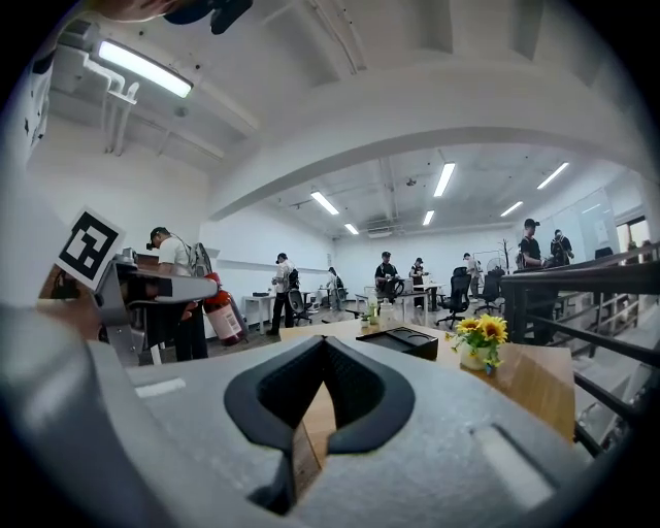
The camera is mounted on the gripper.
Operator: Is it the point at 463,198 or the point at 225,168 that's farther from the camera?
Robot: The point at 463,198
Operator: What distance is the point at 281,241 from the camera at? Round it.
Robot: About 4.0 m
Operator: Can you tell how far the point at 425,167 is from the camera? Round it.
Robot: About 2.9 m
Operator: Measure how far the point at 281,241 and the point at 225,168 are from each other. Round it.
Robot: About 2.2 m
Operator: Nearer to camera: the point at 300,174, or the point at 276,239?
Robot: The point at 300,174
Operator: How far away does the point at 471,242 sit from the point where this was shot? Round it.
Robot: About 4.3 m
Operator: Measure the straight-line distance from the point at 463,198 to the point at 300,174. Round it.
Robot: About 5.4 m
